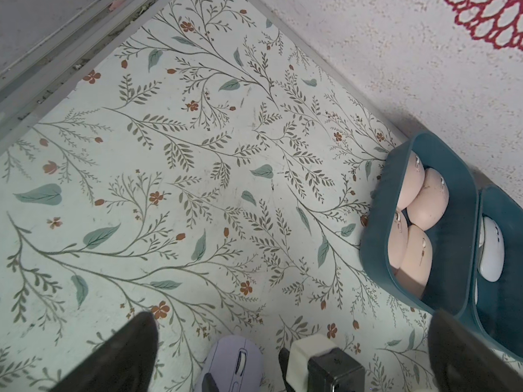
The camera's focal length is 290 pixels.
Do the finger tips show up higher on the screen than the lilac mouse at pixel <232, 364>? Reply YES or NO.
YES
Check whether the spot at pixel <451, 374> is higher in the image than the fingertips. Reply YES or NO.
NO
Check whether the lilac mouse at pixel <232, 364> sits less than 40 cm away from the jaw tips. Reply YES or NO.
YES
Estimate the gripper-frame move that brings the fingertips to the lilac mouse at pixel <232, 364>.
left: 6.1 cm, down: 19.7 cm, forward: 10.1 cm
